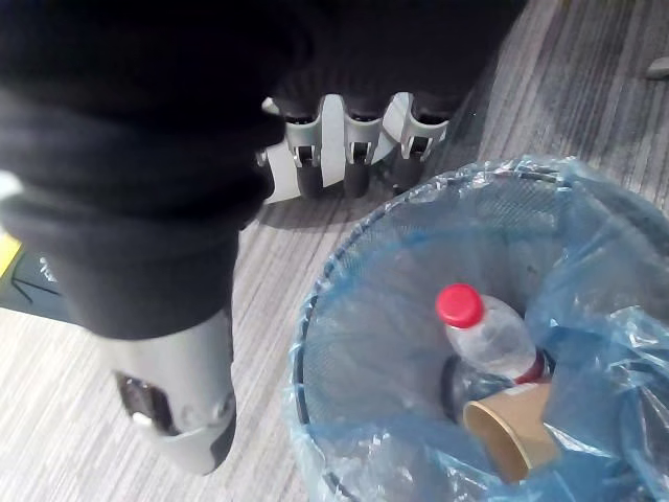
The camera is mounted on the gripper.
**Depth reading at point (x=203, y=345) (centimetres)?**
7.1

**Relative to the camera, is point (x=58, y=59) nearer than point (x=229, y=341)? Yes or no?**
yes

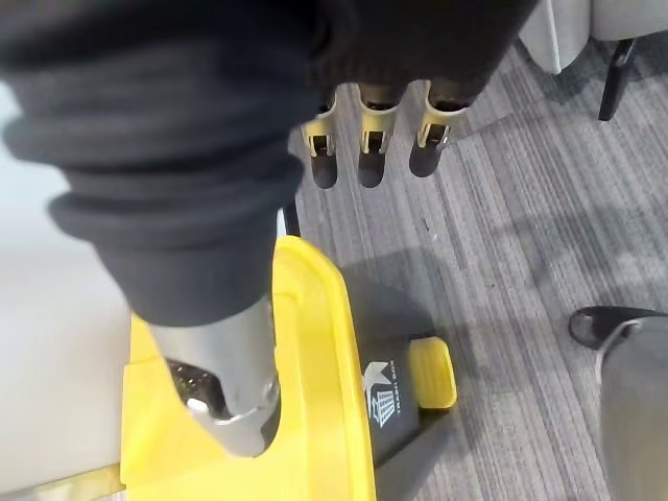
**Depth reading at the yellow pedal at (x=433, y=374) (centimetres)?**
52.4

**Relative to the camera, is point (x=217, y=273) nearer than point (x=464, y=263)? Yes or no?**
yes

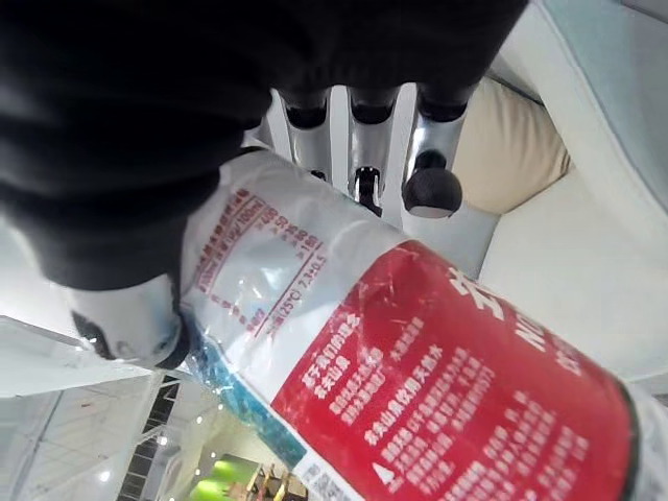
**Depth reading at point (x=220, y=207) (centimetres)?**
7.5

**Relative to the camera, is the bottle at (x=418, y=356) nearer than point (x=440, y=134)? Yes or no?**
yes

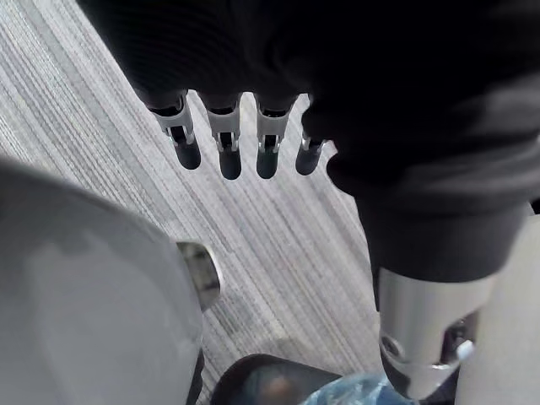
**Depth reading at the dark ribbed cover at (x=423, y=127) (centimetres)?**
4.9

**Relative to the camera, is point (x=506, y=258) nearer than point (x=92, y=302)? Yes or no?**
yes

